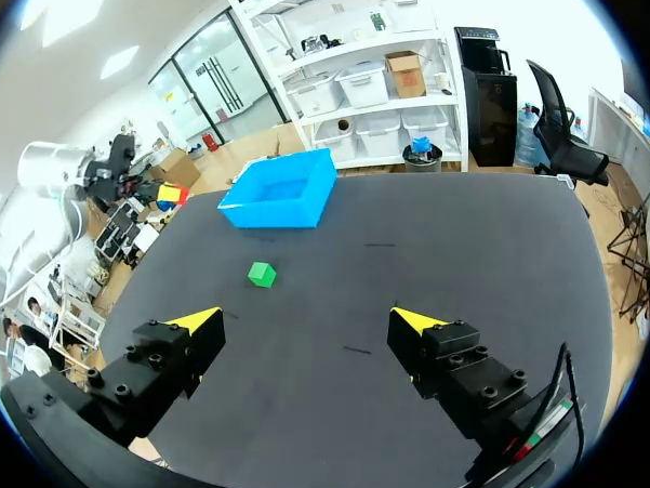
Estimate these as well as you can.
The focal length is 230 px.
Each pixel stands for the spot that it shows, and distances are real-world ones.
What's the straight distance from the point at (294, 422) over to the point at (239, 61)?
Around 158.4 in.
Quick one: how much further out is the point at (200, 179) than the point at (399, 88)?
Around 76.9 in.
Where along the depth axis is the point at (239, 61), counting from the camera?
Around 99.1 in.
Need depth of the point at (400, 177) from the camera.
Around 16.6 in.
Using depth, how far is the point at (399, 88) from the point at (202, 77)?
Around 143.8 in.
